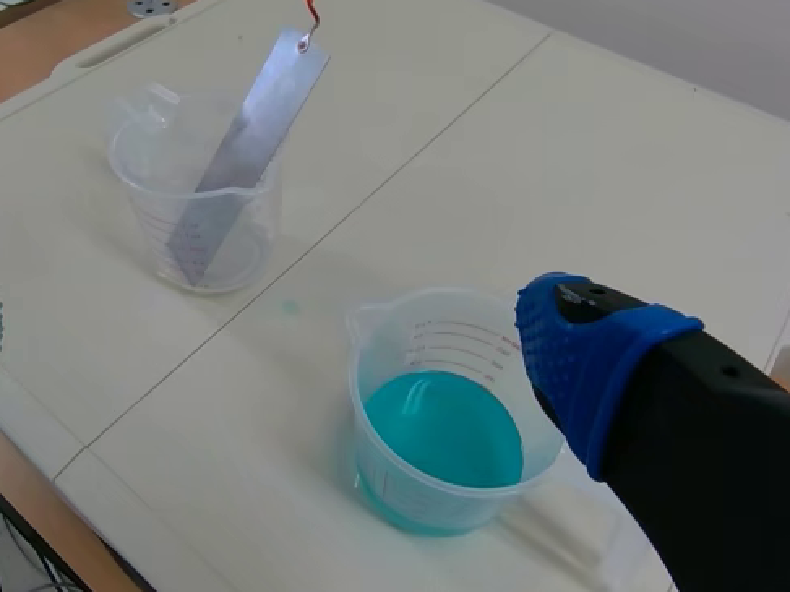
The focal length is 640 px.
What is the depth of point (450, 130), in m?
0.487
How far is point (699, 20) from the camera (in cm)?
62.3
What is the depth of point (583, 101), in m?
0.515
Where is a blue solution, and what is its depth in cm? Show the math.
Position in the image: (442, 432)
Opposite edges: (375, 390), (523, 464)
Size in the image = sqrt((523 - 375)^2 + (464 - 390)^2) = 165 px
Real size: about 7.9 cm
Depth = focal length * real size / size in the image = 640 * 7.9 / 165 = 30.6 cm
